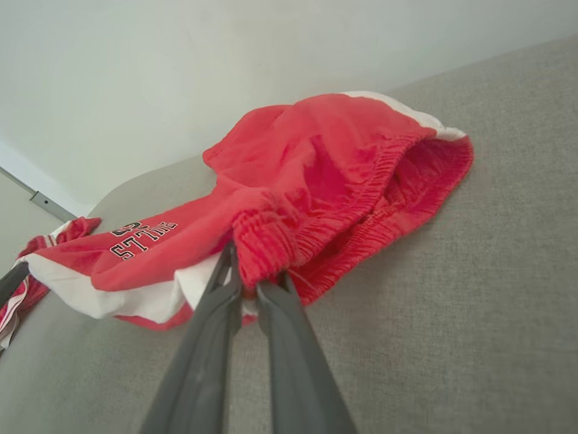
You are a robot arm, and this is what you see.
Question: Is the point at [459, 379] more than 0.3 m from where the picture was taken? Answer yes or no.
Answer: no

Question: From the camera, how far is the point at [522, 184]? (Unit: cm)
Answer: 13.5 cm

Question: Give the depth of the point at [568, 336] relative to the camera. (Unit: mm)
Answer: 101 mm

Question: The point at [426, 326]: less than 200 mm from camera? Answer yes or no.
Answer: yes

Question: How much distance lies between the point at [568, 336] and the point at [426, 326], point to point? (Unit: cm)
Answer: 4.3 cm

